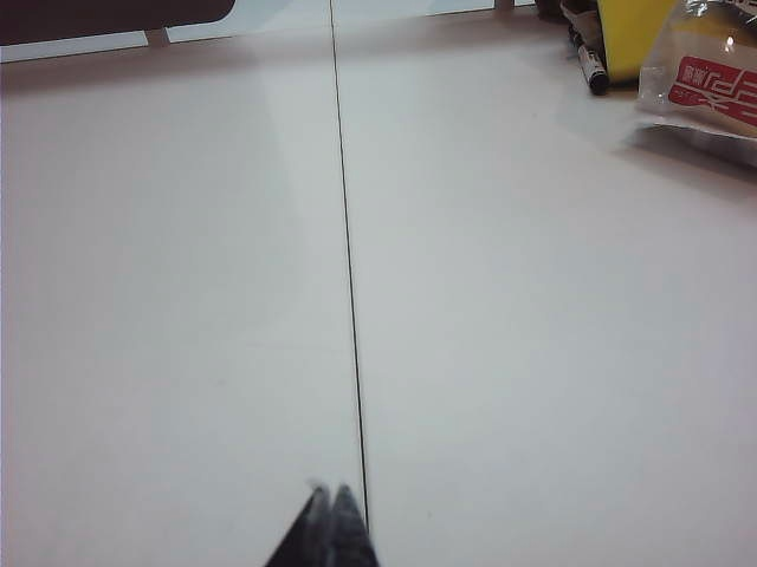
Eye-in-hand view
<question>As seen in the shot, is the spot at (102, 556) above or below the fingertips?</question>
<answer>Below</answer>
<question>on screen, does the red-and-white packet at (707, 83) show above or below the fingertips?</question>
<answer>Above</answer>
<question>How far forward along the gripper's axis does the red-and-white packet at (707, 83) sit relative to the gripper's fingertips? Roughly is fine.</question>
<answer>29 cm</answer>
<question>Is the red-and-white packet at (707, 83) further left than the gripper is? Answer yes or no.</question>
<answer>No</answer>
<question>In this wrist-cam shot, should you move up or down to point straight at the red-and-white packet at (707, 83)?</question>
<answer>Up</answer>
